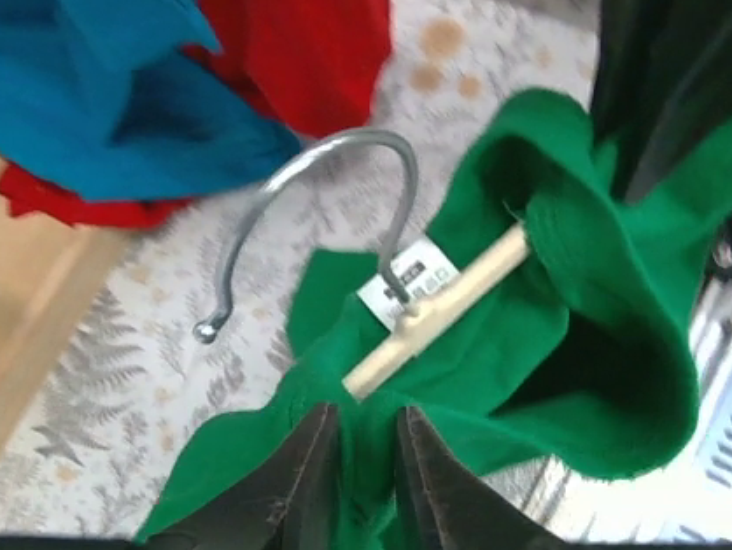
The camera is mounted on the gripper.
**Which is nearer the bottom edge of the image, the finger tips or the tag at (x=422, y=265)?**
the finger tips

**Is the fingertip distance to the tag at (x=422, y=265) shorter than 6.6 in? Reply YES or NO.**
YES

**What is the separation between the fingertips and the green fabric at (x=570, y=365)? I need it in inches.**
4.8

